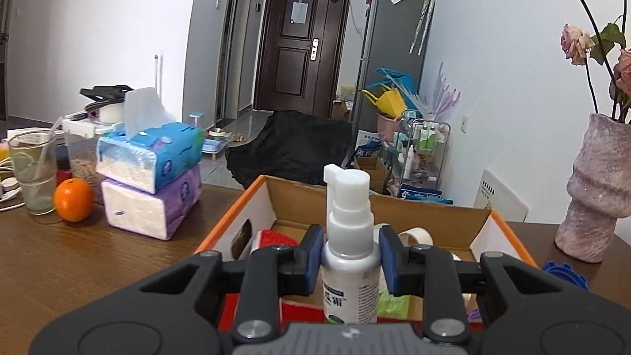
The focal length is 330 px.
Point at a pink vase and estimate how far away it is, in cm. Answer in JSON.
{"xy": [608, 168], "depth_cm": 40.1}
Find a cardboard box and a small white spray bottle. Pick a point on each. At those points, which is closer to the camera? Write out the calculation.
Cardboard box: at (379, 178), depth ≈ 227.3 cm
Small white spray bottle: at (350, 252), depth ≈ 12.1 cm
Depths: 12.1 < 227.3
Answer: small white spray bottle
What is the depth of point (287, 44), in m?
4.487
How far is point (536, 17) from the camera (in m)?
1.117
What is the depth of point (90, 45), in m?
2.237
